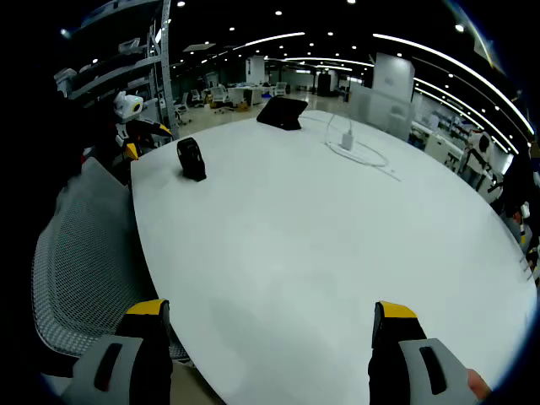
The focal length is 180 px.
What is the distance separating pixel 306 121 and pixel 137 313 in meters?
0.794

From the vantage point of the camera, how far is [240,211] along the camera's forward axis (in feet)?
0.984

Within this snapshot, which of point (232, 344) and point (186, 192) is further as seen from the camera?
point (186, 192)

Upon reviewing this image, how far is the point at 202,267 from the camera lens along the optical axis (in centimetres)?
22.4

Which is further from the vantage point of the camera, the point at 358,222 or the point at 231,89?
the point at 231,89

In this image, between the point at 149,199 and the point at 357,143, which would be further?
the point at 357,143

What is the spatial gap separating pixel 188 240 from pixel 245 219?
99mm

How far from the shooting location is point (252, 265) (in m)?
0.228

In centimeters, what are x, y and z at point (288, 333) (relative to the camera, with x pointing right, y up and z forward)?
(1.9, -13.2, 16.4)

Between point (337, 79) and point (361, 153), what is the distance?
19.836 ft

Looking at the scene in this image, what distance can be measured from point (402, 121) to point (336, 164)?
941mm

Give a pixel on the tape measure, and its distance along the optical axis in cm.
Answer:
(191, 157), 36.0 cm

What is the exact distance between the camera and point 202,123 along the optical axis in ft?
9.802

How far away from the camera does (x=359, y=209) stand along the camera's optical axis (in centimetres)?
30.4

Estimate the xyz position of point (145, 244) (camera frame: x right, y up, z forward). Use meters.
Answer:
(-0.213, -0.051, 0.245)

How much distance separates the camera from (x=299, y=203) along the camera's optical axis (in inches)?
12.32

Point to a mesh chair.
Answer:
(77, 279)

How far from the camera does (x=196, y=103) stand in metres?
4.222

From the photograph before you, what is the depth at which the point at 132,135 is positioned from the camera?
1.032 ft
